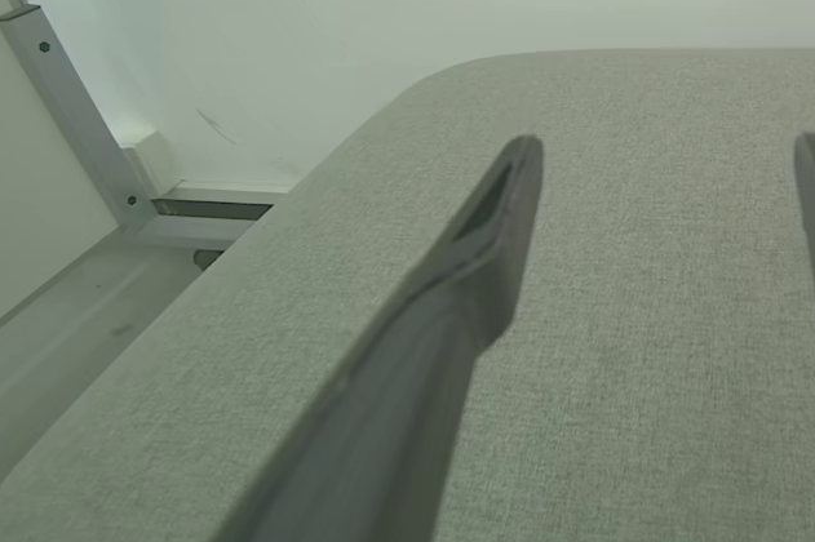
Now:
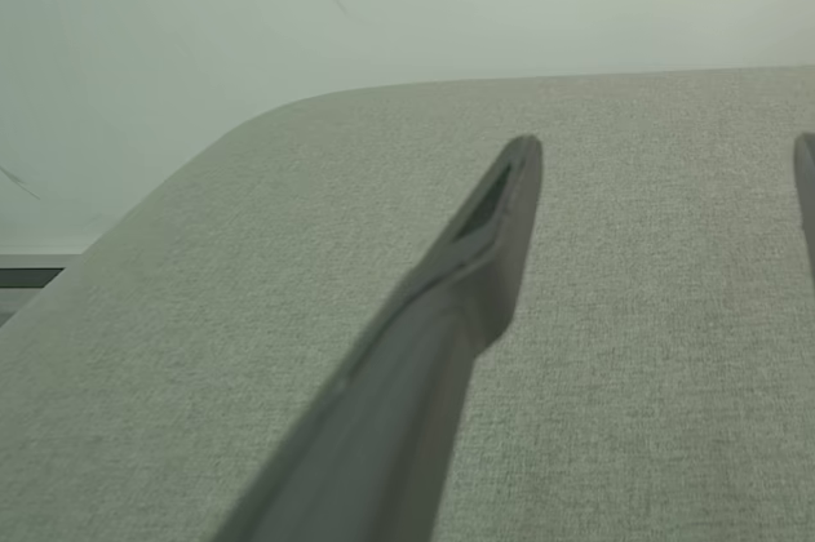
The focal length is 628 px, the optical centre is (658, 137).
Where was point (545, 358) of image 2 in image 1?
[731, 295]
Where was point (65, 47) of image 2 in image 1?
[262, 7]
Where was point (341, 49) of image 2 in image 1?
[499, 18]
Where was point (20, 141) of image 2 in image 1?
[218, 89]
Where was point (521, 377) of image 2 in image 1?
[710, 309]
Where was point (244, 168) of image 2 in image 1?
[434, 117]
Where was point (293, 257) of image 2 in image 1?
hidden
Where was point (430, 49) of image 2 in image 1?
[580, 21]
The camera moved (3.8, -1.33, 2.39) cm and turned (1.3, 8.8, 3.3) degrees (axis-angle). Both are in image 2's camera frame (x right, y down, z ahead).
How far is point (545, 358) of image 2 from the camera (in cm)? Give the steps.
Same point in image 1: (731, 295)
Lens distortion: small
With the camera's turn undone = (731, 295) rotated by (-1.3, -8.8, -3.3) degrees = (644, 307)
Parallax in x = 644 - 545 = 99 px
Pixels from centre = 644 - 658 = -14 px
Depth = (focal length * move right - pixels from centre * move ahead) / parallax = (628 * 3.8 - (-14) * 2.39) / 99 = (2386.4 - (-33.46)) / 99 = 2419.86 / 99 = 24.4 cm
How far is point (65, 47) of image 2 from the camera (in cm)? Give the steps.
Same point in image 1: (262, 7)
Lens distortion: too large to triangulate
Depth by eye ~ 62.7 cm
